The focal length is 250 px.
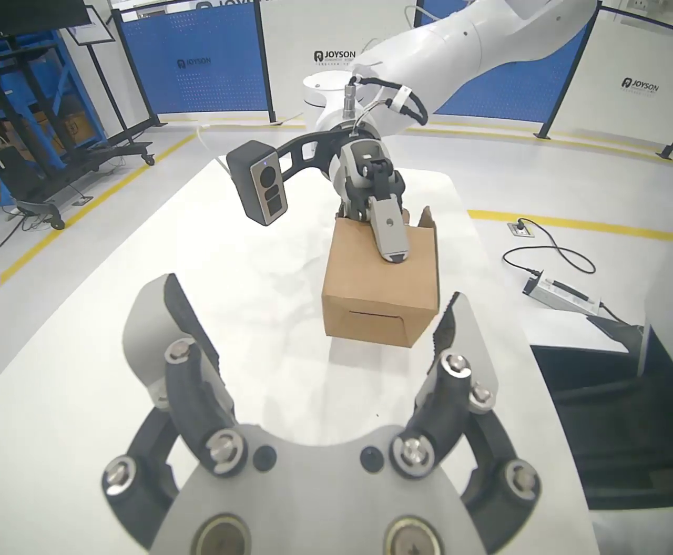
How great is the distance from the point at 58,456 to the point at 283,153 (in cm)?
34.5

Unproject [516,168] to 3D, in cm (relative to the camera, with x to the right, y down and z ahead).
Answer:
(158.1, -92.4, 196.3)

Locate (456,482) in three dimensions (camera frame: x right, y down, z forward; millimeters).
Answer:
(111, 166, 198)

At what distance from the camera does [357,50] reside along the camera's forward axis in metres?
2.242

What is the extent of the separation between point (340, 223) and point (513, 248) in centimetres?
149.3

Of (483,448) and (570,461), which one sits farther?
(570,461)

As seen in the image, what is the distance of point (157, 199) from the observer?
172.7 cm

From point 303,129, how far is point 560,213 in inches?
93.30

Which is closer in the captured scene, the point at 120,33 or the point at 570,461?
the point at 570,461

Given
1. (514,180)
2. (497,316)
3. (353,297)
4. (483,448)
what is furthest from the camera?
(514,180)

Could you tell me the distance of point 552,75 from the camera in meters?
2.087

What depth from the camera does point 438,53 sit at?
10.17 inches

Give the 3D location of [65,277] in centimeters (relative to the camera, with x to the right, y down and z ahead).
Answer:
(-132.6, -2.2, 122.5)

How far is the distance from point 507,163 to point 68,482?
281.9cm

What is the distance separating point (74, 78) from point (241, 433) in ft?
10.946

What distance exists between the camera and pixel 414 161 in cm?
207.8

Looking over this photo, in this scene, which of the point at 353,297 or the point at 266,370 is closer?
the point at 353,297

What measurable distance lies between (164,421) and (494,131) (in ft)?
11.601

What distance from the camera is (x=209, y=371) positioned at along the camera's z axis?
0.258ft

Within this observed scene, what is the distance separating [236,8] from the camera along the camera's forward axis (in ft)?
6.902

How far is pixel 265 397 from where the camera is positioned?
245 mm

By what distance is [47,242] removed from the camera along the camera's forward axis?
1437mm

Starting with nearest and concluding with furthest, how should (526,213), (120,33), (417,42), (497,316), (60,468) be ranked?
(60,468)
(417,42)
(497,316)
(526,213)
(120,33)
